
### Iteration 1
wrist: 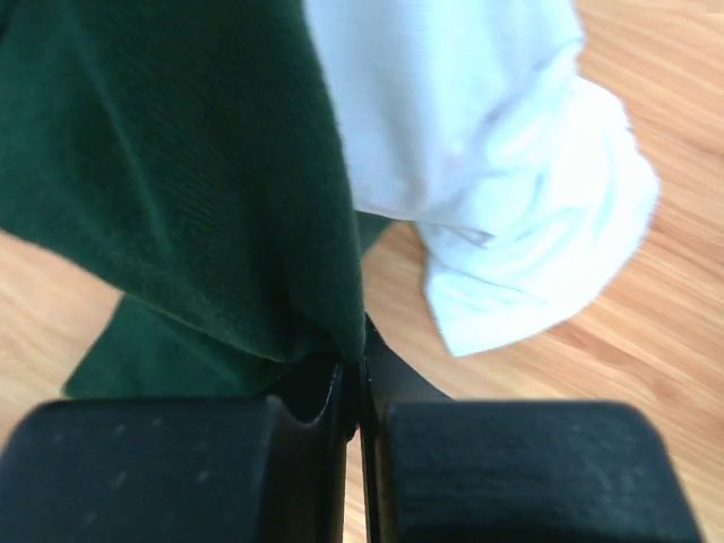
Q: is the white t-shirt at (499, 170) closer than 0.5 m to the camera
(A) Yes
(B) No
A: A

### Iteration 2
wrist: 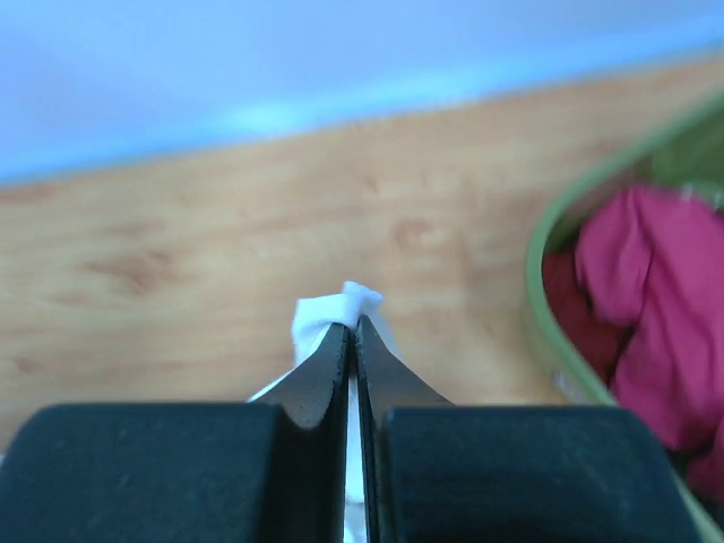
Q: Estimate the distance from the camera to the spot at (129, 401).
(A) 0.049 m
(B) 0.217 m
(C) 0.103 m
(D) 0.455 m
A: D

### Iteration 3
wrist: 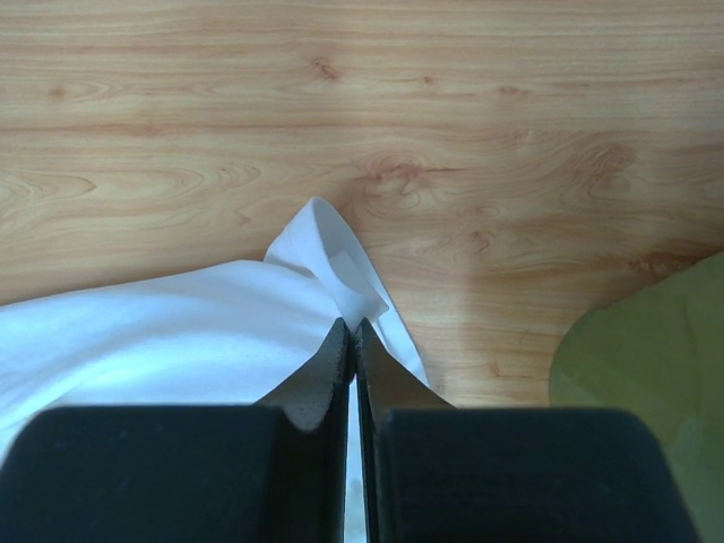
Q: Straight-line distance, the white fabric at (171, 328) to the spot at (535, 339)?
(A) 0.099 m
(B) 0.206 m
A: B
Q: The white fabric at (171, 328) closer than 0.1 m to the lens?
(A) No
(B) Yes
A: A
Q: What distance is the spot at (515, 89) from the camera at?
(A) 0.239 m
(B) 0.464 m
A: A
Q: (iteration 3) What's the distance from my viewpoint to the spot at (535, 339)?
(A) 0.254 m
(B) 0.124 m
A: A
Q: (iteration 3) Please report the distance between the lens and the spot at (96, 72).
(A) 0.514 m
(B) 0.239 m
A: B
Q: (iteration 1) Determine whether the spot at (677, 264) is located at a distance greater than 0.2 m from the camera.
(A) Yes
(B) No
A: A
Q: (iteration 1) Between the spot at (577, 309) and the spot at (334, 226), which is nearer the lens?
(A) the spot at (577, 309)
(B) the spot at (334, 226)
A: B
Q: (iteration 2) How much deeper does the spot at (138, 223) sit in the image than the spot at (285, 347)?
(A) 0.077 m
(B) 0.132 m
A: A
